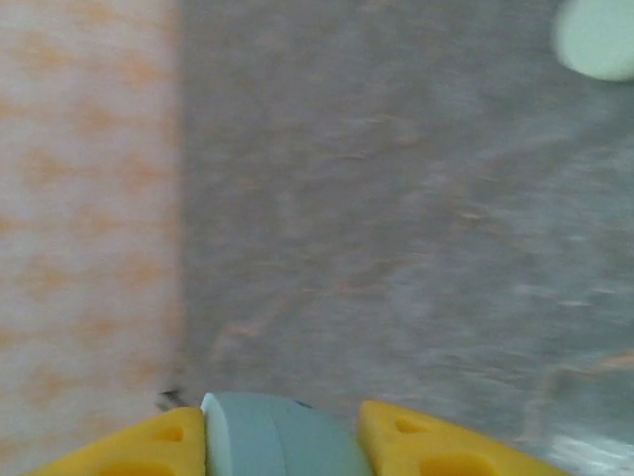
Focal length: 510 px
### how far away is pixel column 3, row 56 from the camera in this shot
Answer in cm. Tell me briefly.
The camera is 60.5 cm from pixel column 3, row 56.

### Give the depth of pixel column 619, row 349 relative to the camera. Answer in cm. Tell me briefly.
That's 23.2 cm.

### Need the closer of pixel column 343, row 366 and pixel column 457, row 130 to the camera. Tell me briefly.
Looks like pixel column 457, row 130.

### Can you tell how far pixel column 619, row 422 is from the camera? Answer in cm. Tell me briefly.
Pixel column 619, row 422 sits about 23.3 cm away.

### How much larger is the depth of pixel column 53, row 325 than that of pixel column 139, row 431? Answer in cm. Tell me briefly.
Just about 57.5 cm.

